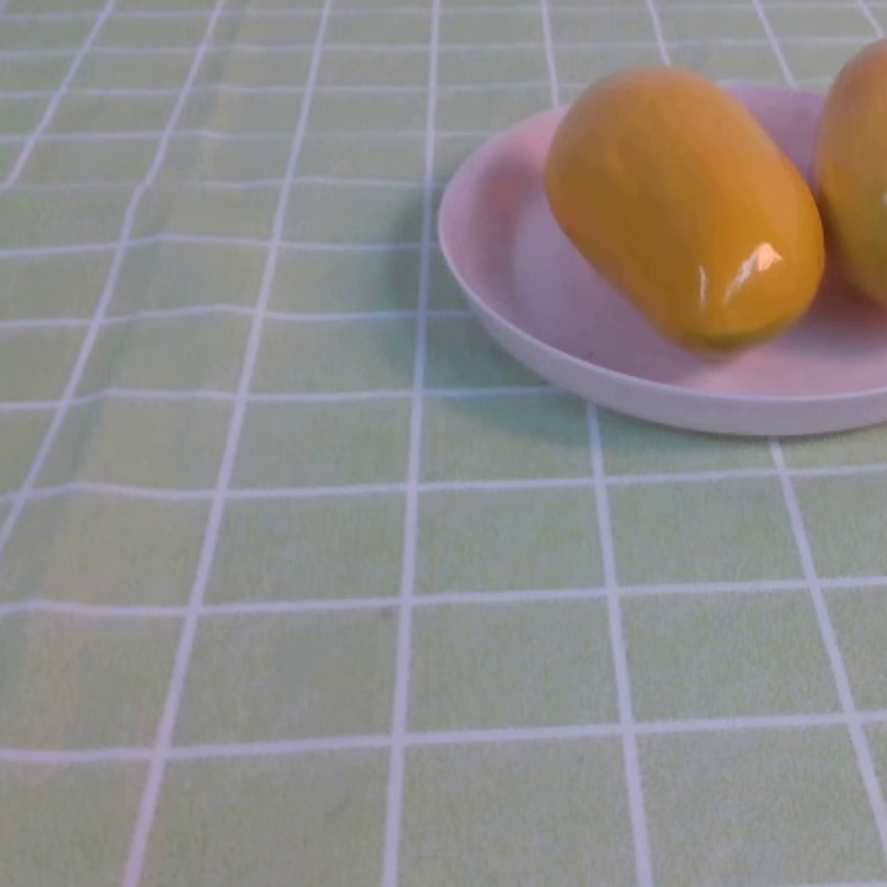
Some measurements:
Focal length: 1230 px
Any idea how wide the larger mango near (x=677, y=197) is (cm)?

6.3

